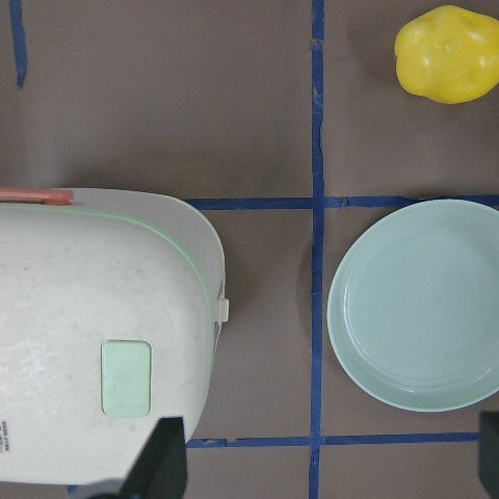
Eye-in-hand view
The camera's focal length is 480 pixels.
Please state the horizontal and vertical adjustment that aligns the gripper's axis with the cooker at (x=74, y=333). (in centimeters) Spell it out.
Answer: Left thirteen centimetres and up one centimetre
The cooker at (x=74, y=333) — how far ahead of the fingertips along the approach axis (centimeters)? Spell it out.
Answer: Nine centimetres
